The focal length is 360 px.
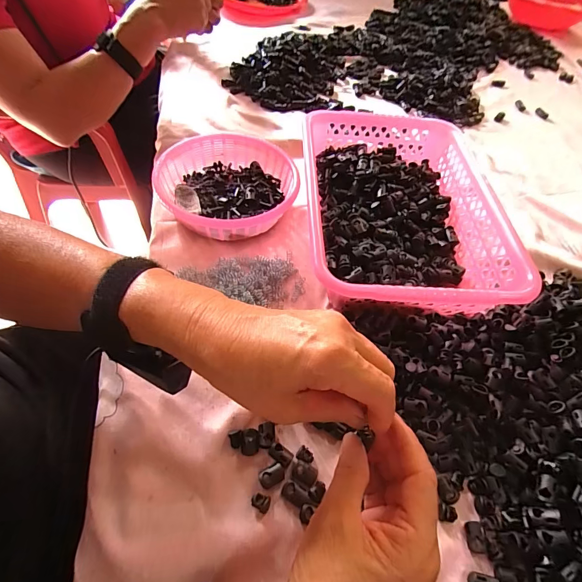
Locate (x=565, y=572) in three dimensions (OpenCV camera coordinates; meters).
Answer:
(0.189, 0.195, 0.248)

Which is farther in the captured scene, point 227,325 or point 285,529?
point 285,529

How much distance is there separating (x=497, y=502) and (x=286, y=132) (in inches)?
21.33

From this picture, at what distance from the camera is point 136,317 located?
0.721ft

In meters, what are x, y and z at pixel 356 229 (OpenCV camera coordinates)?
(0.073, -0.069, 0.403)

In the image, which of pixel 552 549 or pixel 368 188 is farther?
pixel 368 188

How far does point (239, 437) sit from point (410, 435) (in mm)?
139

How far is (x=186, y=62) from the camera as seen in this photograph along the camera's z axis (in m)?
0.68

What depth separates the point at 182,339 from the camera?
21.2cm

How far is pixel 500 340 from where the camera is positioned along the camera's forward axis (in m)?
0.37

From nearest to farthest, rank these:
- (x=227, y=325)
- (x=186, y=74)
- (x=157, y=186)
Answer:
(x=227, y=325), (x=157, y=186), (x=186, y=74)

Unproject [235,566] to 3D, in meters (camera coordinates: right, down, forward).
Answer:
(-0.039, 0.191, 0.249)

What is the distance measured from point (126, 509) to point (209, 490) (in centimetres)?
6.1

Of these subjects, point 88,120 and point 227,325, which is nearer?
point 227,325

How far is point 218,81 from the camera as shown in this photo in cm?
65.7

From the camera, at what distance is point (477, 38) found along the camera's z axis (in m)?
0.82

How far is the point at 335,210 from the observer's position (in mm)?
429

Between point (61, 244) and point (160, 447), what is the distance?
17.4 cm

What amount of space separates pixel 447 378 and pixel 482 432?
52mm

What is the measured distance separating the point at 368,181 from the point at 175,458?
37.2 cm

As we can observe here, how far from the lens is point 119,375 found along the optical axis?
0.33m

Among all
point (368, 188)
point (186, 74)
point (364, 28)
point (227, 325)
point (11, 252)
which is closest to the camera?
point (227, 325)

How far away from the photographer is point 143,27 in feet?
1.74
